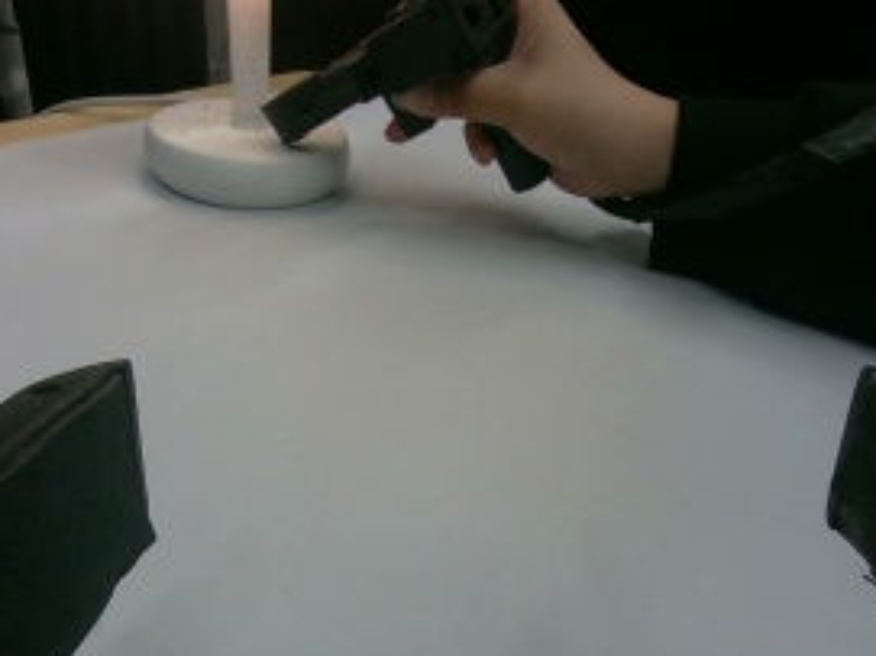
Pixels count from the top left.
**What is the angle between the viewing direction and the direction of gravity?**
59°.

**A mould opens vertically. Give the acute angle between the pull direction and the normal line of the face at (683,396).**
0°.

